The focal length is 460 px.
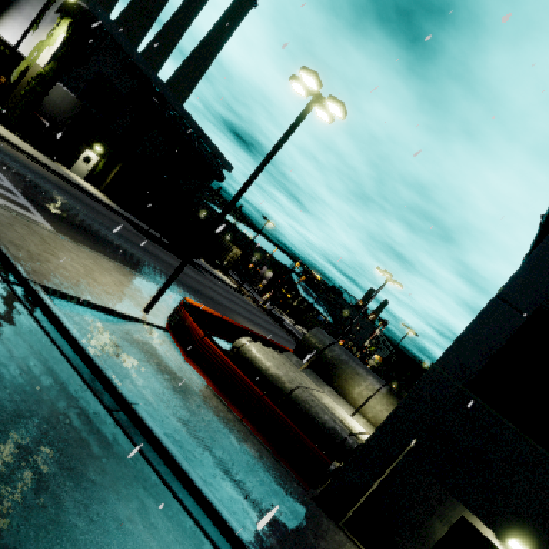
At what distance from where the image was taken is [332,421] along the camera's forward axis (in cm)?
1438

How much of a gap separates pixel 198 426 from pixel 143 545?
560 cm

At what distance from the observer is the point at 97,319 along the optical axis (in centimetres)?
1399

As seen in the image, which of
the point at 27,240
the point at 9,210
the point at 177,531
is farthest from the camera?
the point at 9,210

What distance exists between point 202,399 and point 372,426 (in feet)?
30.6

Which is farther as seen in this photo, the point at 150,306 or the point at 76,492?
the point at 150,306

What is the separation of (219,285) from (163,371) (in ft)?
123

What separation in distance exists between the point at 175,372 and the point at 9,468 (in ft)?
26.0

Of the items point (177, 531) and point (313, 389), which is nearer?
point (177, 531)

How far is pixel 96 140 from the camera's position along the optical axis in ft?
131

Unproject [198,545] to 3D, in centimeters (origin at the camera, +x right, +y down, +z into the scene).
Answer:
(-129, 452, 708)

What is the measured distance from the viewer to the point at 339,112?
1635 centimetres

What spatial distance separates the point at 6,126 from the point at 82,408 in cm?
3219

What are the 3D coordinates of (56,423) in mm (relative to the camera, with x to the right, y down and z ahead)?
(-3679, 2538, 7394)

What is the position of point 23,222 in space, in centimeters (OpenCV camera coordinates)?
(-853, -166, 1580)

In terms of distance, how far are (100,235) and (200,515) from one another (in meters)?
20.7

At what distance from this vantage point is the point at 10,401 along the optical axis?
7099mm

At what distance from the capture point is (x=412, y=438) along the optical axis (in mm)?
11960

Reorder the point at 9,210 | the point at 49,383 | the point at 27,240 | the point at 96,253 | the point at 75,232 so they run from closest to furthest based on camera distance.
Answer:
the point at 49,383
the point at 27,240
the point at 9,210
the point at 96,253
the point at 75,232

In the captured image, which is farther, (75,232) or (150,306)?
(75,232)

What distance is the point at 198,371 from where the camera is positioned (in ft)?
49.3

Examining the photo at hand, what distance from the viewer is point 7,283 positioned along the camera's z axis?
1096 cm

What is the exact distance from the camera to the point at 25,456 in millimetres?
6187
